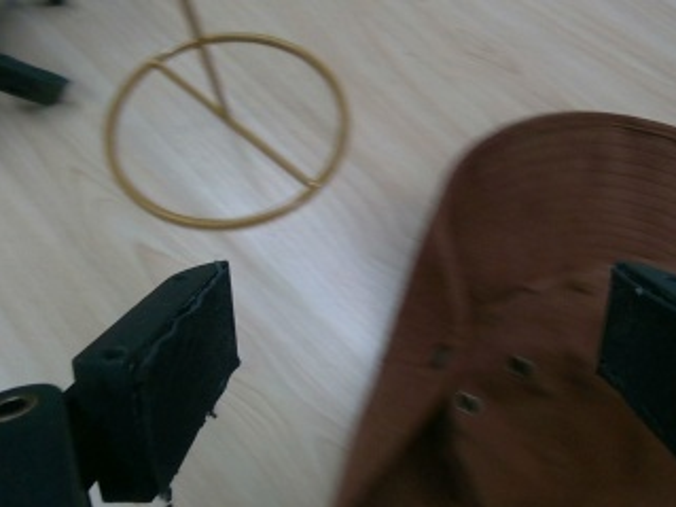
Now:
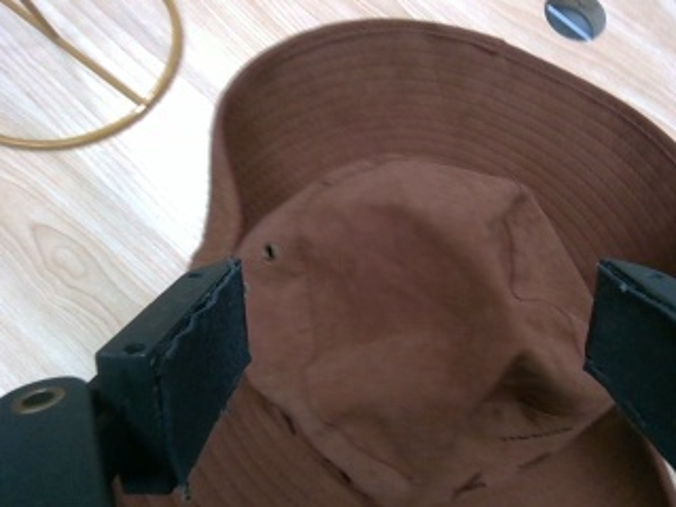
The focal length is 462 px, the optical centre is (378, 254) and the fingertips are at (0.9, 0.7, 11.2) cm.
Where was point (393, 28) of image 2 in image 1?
[594, 121]
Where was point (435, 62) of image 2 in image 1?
[628, 156]
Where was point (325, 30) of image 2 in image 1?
[532, 122]
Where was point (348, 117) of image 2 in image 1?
[541, 210]
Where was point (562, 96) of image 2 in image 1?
out of view
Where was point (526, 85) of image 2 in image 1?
out of view
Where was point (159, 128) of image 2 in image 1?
[328, 212]
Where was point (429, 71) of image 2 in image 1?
[621, 164]
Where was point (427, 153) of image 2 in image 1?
[615, 250]
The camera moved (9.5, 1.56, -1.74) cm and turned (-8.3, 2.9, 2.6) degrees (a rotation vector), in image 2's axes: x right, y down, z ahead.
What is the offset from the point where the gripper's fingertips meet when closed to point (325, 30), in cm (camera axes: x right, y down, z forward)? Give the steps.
Same point in image 1: (532, 122)
Lens distortion: small
Without the rotation = (532, 122) rotated by (8.3, -2.9, -2.6) degrees = (506, 42)
Parallax in x = 506 - 325 = 181 px
Pixels from centre = 506 - 378 = 128 px
Depth = (focal length * move right - pixels from centre * move ahead) / parallax = (462 * 9.5 - 128 * (-1.74)) / 181 = (4389 - (-222.72)) / 181 = 4611.72 / 181 = 25.5 cm
Right of the camera = (x - centre x) * depth / focal length = (325 - 378) * 25.5 / 462 = -2.9 cm
Down from the camera = (y - centre y) * depth / focal length = (30 - 254) * 25.5 / 462 = -12.4 cm
Offset = (right, down, depth) - fingertips = (-2.9, -12.4, 25.5) - (0.9, 0.7, 11.2) = (-3.8, -13.1, 14.3) cm
Between the fingers? no
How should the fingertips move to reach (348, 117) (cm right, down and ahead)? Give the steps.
Same point in image 1: (541, 210)
Lens distortion: small
Without the rotation = (541, 210) rotated by (8.3, -2.9, -2.6) degrees = (515, 135)
Parallax in x = 515 - 348 = 167 px
Pixels from centre = 515 - 378 = 137 px
Depth = (focal length * move right - pixels from centre * move ahead) / parallax = (462 * 9.5 - 137 * (-1.74)) / 167 = (4389 - (-238.38)) / 167 = 4627.38 / 167 = 27.7 cm
Right of the camera = (x - centre x) * depth / focal length = (348 - 378) * 27.7 / 462 = -1.8 cm
Down from the camera = (y - centre y) * depth / focal length = (117 - 254) * 27.7 / 462 = -8.2 cm
Offset = (right, down, depth) - fingertips = (-1.8, -8.2, 27.7) - (0.9, 0.7, 11.2) = (-2.7, -8.9, 16.5) cm
Between the fingers? no
